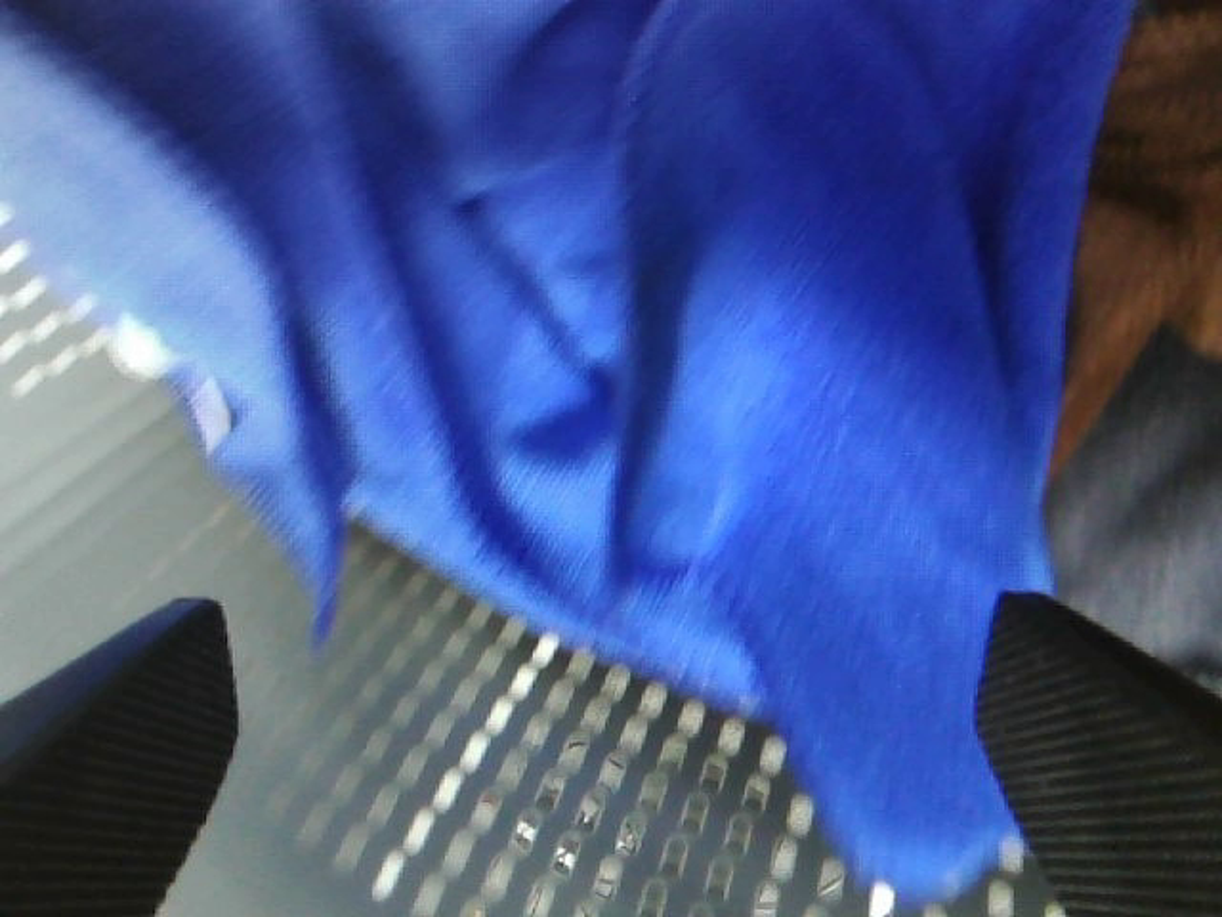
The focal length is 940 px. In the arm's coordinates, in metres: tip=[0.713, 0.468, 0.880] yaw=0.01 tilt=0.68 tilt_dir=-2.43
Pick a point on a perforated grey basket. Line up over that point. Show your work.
Perforated grey basket: at (575, 801)
Spot straight below the gripper: (796, 393)
Error right in the picture ≈ -0.019 m
Error up in the picture ≈ -0.110 m
Picture right, in the arm's axes = (cos(yaw), sin(yaw)) = (cos(0.01), sin(0.01)) = (1.000, 0.010)
Picture up, in the arm's axes = (-sin(yaw), cos(yaw)) = (-0.010, 1.000)
Move = error right × picture right + error up × picture up = -0.019 × (1.000, 0.010) + (-0.110) × (-0.010, 1.000) = (-0.018, -0.110) m
Target = tip + move = (0.713, 0.468) + (-0.018, -0.110) = (0.695, 0.358) m
Distance to move = √((-0.018)² + (-0.110)²) = 0.111 m
Already lined up (within 0.02 m)? 0.111 ≥ 0.02, so no
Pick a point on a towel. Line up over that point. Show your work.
Towel: at (764, 383)
Spot straight below the gripper: (796, 393)
Error right in the picture ≈ -0.006 m
Error up in the picture ≈ -0.001 m
Picture right, in the arm's axes = (cos(yaw), sin(yaw)) = (cos(0.01), sin(0.01)) = (1.000, 0.010)
Picture up, in the arm's axes = (-sin(yaw), cos(yaw)) = (-0.010, 1.000)
Move = error right × picture right + error up × picture up = -0.006 × (1.000, 0.010) + (-0.001) × (-0.010, 1.000) = (-0.006, -0.001) m
Target = tip + move = (0.713, 0.468) + (-0.006, -0.001) = (0.707, 0.467) m
Distance to move = √((-0.006)² + (-0.001)²) = 0.006 m
Already lined up (within 0.02 m)? 0.006 < 0.02, so yes
